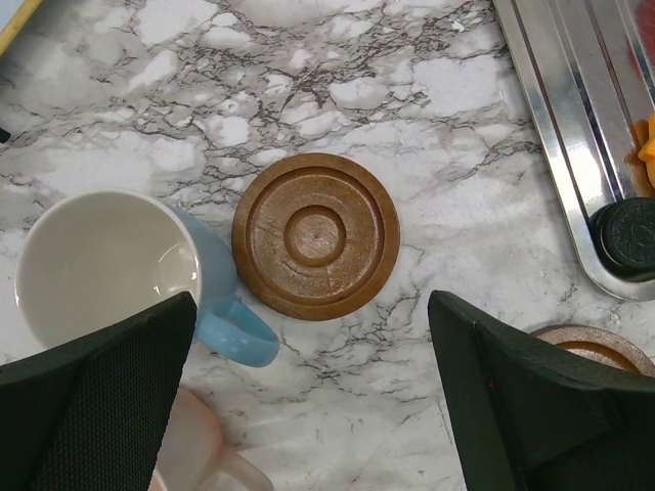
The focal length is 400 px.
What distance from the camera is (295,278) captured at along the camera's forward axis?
262 mm

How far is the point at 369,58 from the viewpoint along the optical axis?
0.907ft

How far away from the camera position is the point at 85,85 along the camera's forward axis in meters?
0.283

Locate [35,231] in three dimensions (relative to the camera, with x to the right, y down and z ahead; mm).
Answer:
(-128, -8, 171)

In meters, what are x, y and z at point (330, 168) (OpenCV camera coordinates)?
(-0.001, -0.054, 0.261)

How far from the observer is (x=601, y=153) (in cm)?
26.4

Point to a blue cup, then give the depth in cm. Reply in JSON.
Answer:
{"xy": [113, 265], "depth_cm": 22.5}

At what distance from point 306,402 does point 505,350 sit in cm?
20.2

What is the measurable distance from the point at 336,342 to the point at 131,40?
0.845 ft

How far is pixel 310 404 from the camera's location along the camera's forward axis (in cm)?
26.5

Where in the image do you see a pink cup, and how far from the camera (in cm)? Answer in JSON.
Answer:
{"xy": [189, 455], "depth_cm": 20.9}

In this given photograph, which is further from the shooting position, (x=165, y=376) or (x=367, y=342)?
(x=367, y=342)

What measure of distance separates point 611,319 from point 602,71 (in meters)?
0.167

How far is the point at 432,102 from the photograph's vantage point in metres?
0.273

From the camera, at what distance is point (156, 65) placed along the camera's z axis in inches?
11.11

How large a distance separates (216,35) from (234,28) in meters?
0.014

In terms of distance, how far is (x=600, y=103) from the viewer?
0.874ft

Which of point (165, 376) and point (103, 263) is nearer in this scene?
point (165, 376)

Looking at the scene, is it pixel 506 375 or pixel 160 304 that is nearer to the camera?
pixel 506 375

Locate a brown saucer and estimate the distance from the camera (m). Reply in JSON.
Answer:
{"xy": [314, 235], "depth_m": 0.265}
